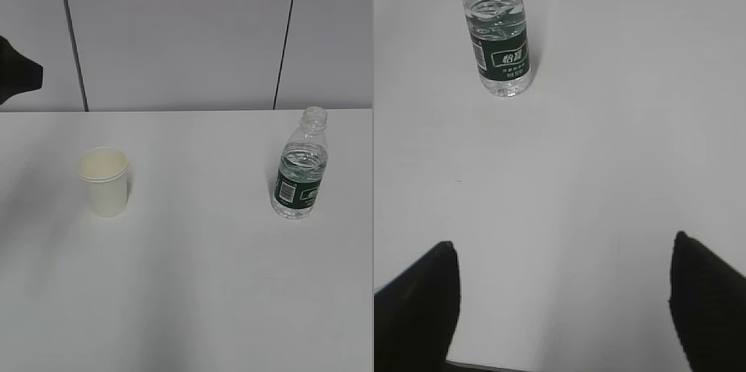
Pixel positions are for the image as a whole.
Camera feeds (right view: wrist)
Query: How far past the fingertips, in the pointing direction, is the bottle located at (499, 44), in centimeters? Number only.
Result: 33.9
Query: The gripper needs to line up with the bottle located at (499, 44); what side-to-side move does that take, in centimeters? Number only. Count left as positive.
Result: +6.1
Query: wrist camera vertical offset from the gripper axis to the bottle located at (499, 44)
[centimeters] Number only. Use signs: + is up.
Result: +2.6
